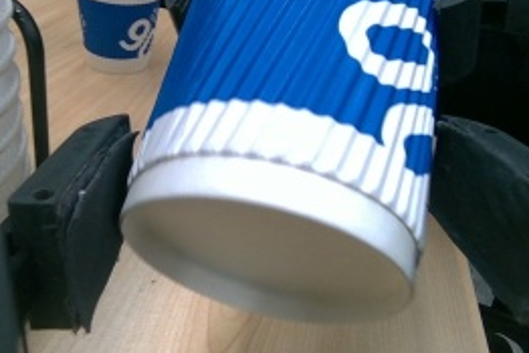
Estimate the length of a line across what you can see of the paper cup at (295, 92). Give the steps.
True size: about 4.8 cm
Opposite edges: (163, 78), (432, 108)
Size in the image = sqrt((432 - 163)^2 + (108 - 78)^2) = 271 px
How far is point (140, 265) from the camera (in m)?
0.232
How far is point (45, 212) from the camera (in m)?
0.064
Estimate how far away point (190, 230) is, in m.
0.069
